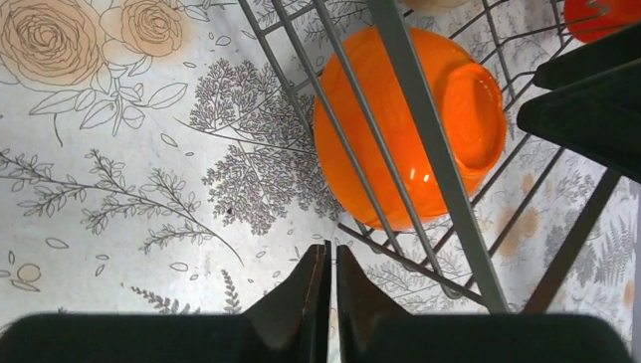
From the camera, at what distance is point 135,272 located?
192mm

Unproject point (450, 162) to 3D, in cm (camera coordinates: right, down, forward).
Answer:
(4.3, -0.6, 14.0)

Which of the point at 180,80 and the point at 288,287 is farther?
the point at 180,80

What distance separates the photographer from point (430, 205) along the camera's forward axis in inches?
8.11

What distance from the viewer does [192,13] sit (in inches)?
8.10

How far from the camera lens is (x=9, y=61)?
16.4 cm

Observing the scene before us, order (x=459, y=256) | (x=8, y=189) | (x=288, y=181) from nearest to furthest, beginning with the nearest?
(x=8, y=189) < (x=288, y=181) < (x=459, y=256)

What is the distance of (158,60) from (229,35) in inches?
1.52

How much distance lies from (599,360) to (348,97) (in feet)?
0.601

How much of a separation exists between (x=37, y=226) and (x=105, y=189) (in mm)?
28

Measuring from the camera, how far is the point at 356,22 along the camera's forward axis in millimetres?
267

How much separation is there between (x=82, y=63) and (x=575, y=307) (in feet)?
1.762

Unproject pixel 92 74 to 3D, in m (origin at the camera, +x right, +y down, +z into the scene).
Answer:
(-0.094, -0.044, 0.181)

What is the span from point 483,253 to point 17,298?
17.8 centimetres

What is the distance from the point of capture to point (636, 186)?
0.605 meters

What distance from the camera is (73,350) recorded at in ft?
0.107

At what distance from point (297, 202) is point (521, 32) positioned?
288mm

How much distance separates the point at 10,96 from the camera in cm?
16.4

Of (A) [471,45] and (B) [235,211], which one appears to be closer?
(B) [235,211]

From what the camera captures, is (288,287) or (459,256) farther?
(459,256)

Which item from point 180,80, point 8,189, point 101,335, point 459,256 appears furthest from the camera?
point 459,256

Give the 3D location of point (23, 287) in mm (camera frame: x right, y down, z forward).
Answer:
(-115, 41, 167)

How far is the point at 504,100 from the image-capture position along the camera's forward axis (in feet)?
1.233
